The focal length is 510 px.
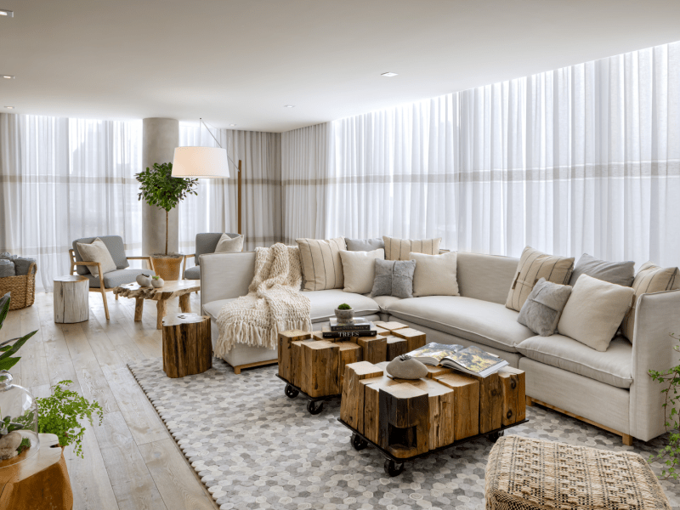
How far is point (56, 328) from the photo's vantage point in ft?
16.7

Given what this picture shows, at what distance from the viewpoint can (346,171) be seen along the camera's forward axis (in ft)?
23.2

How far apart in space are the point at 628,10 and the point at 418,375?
93.6 inches

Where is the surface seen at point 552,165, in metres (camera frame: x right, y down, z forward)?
(1.79, -0.75, 4.25)

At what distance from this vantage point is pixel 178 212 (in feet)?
25.4

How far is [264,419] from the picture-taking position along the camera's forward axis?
3.00 meters

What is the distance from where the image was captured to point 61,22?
10.6 ft

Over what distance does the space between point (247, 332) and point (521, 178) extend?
9.01 feet

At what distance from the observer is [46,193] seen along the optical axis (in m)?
7.17

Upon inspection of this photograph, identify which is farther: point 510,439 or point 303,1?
point 303,1

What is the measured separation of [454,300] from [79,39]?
346 centimetres

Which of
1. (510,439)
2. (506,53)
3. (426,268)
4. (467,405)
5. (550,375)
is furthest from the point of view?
(426,268)

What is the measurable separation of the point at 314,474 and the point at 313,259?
2483mm

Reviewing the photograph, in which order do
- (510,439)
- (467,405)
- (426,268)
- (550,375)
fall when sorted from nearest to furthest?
1. (510,439)
2. (467,405)
3. (550,375)
4. (426,268)

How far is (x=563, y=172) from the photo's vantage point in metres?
4.18

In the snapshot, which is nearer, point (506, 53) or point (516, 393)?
point (516, 393)

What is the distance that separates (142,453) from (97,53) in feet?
9.88

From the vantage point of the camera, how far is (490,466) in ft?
5.89

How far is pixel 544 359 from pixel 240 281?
2554 millimetres

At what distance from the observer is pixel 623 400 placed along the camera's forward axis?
2.68 m

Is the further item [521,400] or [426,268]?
[426,268]

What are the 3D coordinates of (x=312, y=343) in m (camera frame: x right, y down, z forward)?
(-0.17, 0.56, 3.18)

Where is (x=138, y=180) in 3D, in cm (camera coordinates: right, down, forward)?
(-275, -101, 691)
